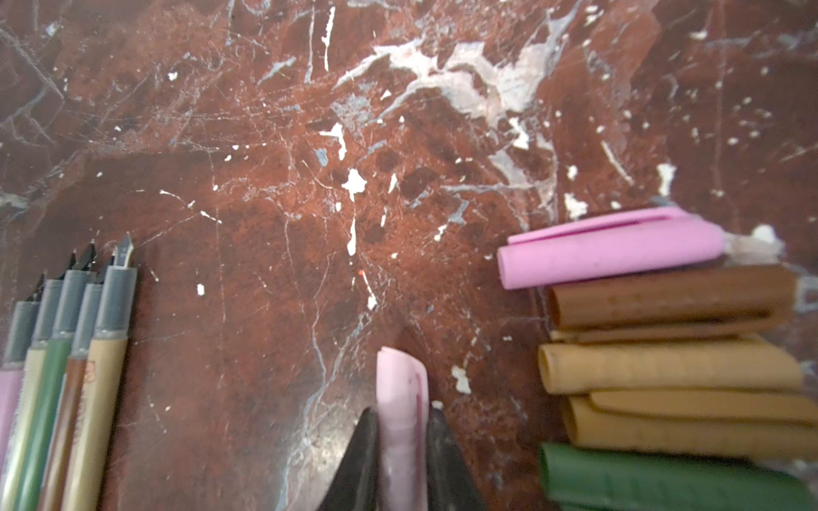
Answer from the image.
Looking through the camera, the brown pen cap located at (711, 302) is about 8 centimeters away.
Edge to edge, the pink pen cap located at (629, 242) spans 2 centimeters.
In camera coordinates, the pink pen cap located at (629, 242) has a depth of 8 centimeters.
